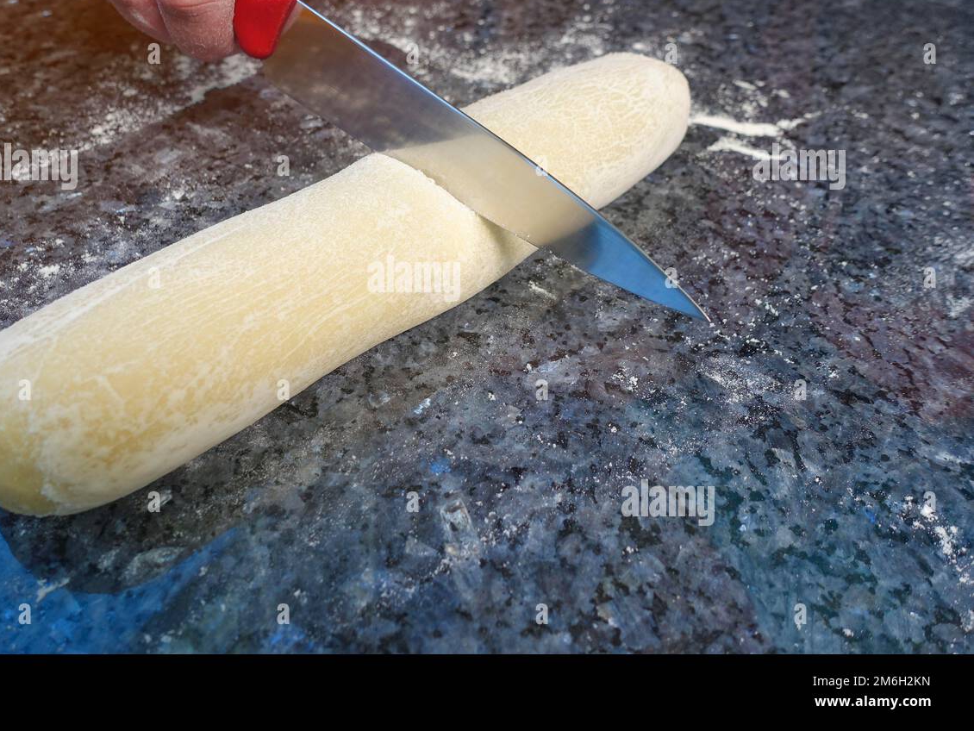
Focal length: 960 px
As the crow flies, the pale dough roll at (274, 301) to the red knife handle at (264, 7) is 116 mm.
